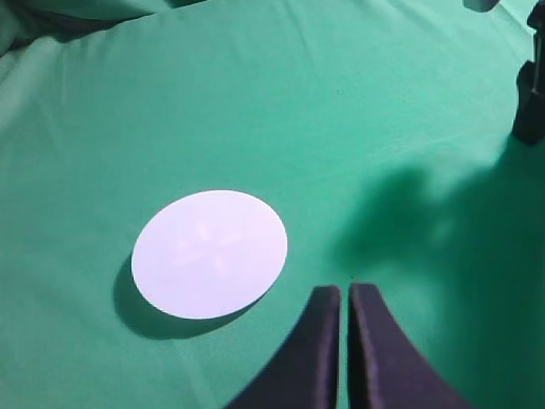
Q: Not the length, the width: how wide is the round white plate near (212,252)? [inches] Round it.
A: The true width of the round white plate near (212,252) is 5 in.
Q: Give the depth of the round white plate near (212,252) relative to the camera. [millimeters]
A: The distance from the camera to the round white plate near (212,252) is 401 mm.
